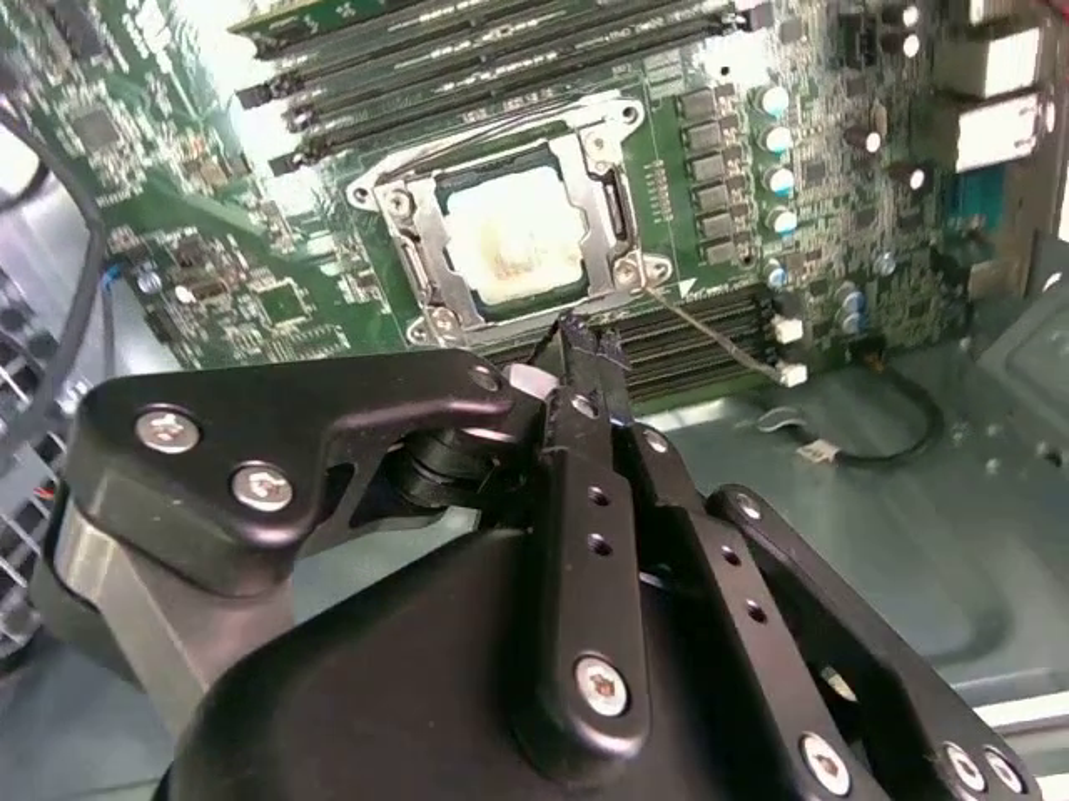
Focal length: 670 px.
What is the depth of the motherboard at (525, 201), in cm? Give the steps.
True size ≈ 30.9 cm
Edges: (97, 201), (1006, 201)
Size in the image = 1006 − 97 = 909 px
Depth = focal length × true size / size in the image = 670 × 30.9 / 909 = 22.8 cm
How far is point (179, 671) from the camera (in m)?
0.062
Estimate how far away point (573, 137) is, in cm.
21.2
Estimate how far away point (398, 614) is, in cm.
6.8
